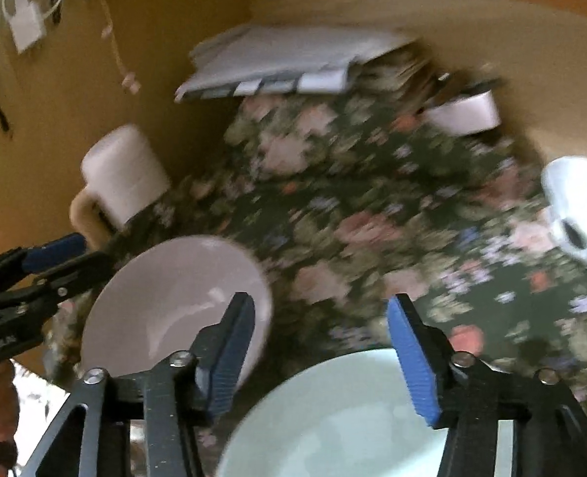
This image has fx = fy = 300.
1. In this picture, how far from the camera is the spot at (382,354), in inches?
About 6.4 inches.
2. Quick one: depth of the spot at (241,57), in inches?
About 11.6 inches.
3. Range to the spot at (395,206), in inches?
About 11.4 inches.
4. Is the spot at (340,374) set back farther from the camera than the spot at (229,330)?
Yes.
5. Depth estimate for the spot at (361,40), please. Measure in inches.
About 9.8 inches.
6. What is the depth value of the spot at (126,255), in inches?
About 11.7 inches.
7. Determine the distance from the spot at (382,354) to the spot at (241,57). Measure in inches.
About 12.6 inches.
